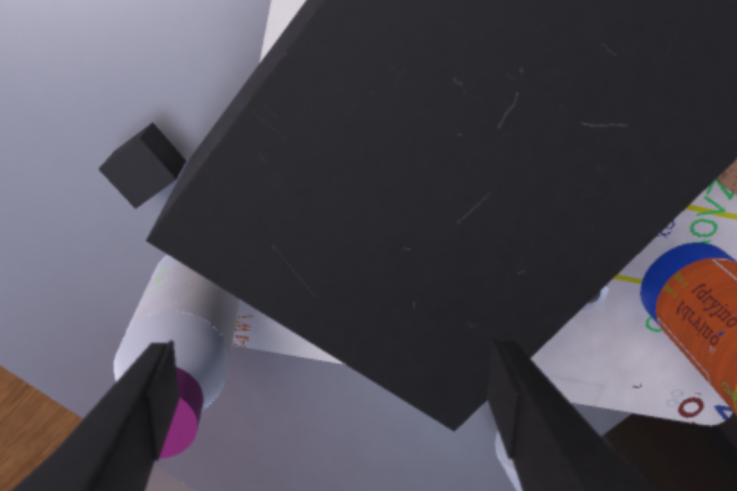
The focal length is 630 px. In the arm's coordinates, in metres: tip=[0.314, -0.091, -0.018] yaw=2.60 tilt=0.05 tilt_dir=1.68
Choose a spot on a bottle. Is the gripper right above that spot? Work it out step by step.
Bottle: pixel (194, 335)
Going straight down, the gripper lands at: (325, 202)
Offset right in the picture ≈ -0.048 m
Offset up in the picture ≈ -0.059 m
Picture right, in the arm's axes = (cos(yaw), sin(yaw)) = (cos(2.60), sin(2.60)) = (-0.857, 0.516)
Picture up, in the arm's axes = (-sin(yaw), cos(yaw)) = (-0.516, -0.857)
Move = offset right * picture right + offset up * picture up = -0.048 * (-0.857, 0.516) + (-0.059) * (-0.516, -0.857) = (0.072, 0.026) m
Goal = tip + move = (0.314, -0.091) + (0.072, 0.026) = (0.386, -0.065) m
Distance to move = sqrt(0.072^2 + 0.026^2) = 0.077 m
Lined up (within 0.02 m)? 0.077 >= 0.02, so no
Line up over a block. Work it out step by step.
Block: pixel (143, 165)
Going straight down, the gripper lands at: (325, 202)
Offset right in the picture ≈ -0.072 m
Offset up in the picture ≈ -0.008 m, after correcting for the viewing angle (in raw pixels, the point is above the landing spot)
Picture right, in the arm's axes = (cos(yaw), sin(yaw)) = (cos(2.60), sin(2.60)) = (-0.857, 0.516)
Picture up, in the arm's axes = (-sin(yaw), cos(yaw)) = (-0.516, -0.857)
Move = offset right * picture right + offset up * picture up = -0.072 * (-0.857, 0.516) + (-0.008) * (-0.516, -0.857) = (0.066, -0.030) m
Goal = tip + move = (0.314, -0.091) + (0.066, -0.030) = (0.380, -0.121) m
Distance to move = sqrt(0.066^2 + (-0.030)^2) = 0.072 m
Lined up before the move (within 0.02 m)? 0.072 >= 0.02, so no
